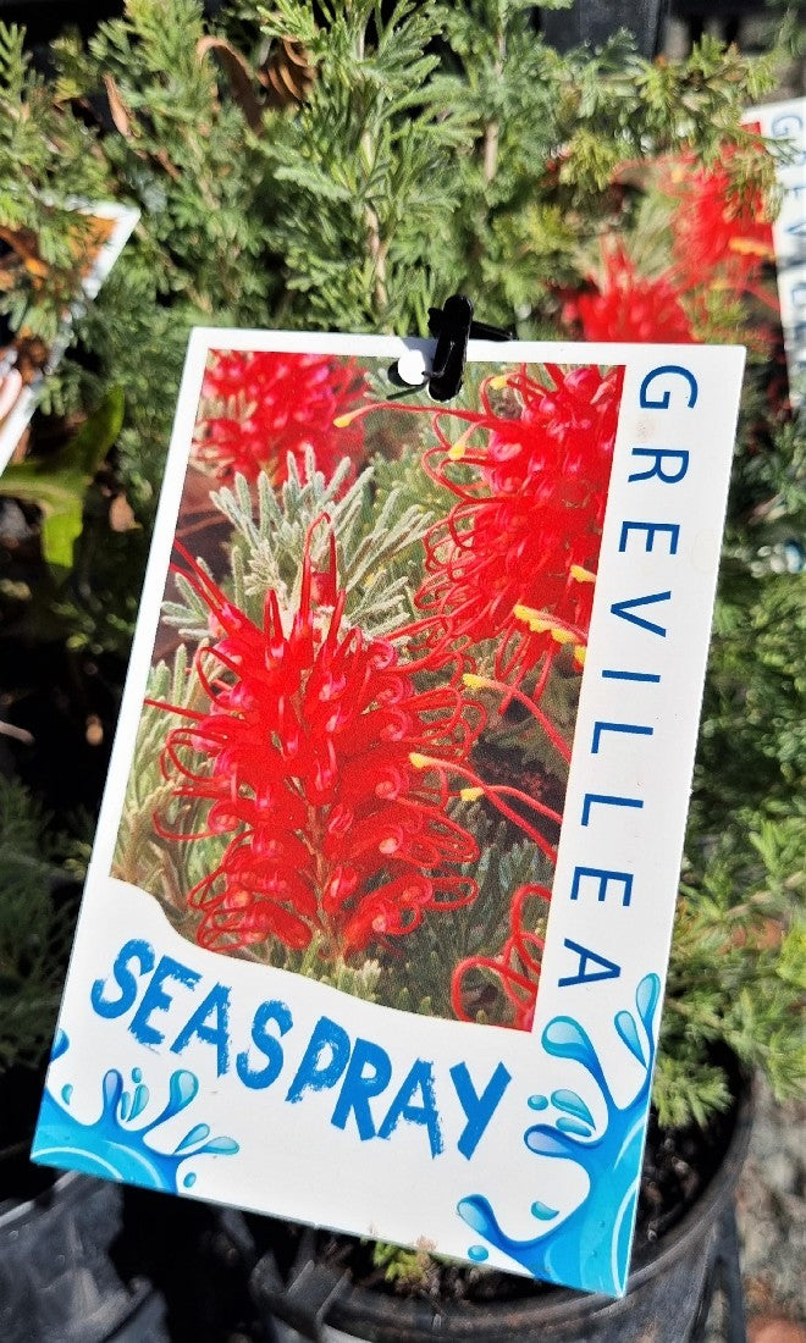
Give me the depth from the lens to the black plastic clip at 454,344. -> 22.2 centimeters
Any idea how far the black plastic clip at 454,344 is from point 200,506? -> 4.3 centimeters
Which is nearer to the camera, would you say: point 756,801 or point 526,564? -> Point 526,564
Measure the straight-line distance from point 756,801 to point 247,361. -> 11.0 centimeters
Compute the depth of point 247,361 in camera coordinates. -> 23.2 centimeters
